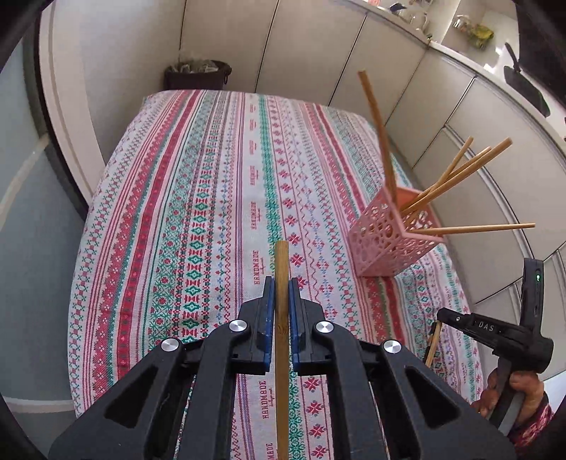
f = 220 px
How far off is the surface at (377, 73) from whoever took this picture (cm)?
Approx. 86 centimetres.
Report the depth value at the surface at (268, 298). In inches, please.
Approx. 4 inches.
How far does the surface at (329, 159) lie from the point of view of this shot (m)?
Approx. 0.40 metres.
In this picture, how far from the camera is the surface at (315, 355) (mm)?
Approx. 69 millimetres.
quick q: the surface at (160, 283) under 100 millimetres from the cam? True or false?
False.
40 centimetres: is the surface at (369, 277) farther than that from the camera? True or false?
False.
